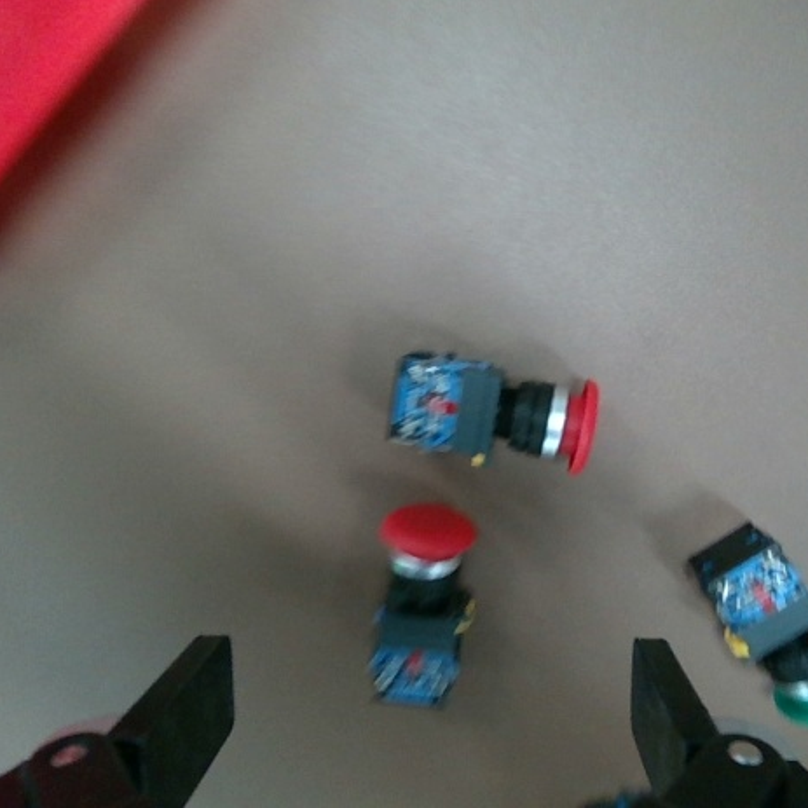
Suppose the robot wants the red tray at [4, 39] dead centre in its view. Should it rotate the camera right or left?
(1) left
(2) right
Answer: 1
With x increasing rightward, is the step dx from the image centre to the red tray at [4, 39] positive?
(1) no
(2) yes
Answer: 1
